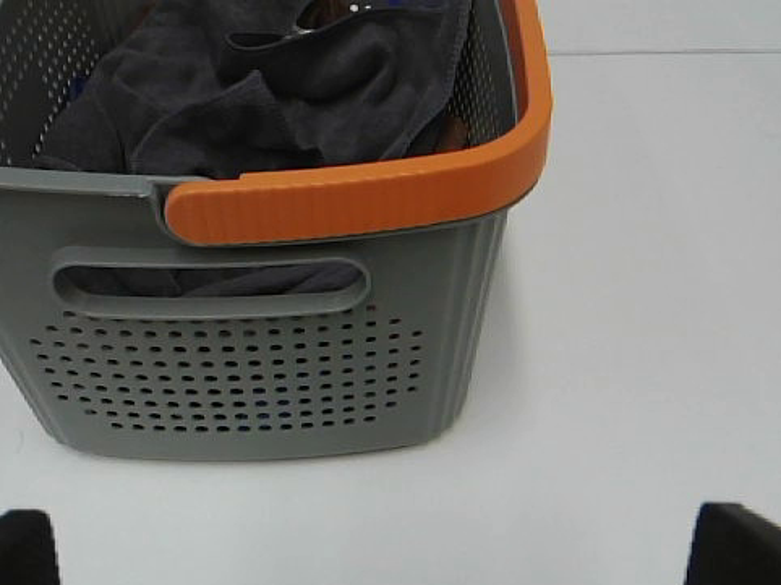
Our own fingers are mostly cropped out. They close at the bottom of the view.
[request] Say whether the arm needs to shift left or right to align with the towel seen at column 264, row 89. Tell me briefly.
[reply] Going by the photo, left.
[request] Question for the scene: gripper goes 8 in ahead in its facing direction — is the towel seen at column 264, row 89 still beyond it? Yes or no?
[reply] Yes.
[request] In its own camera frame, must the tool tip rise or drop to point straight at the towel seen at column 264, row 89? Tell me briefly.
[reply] Camera frame says up.
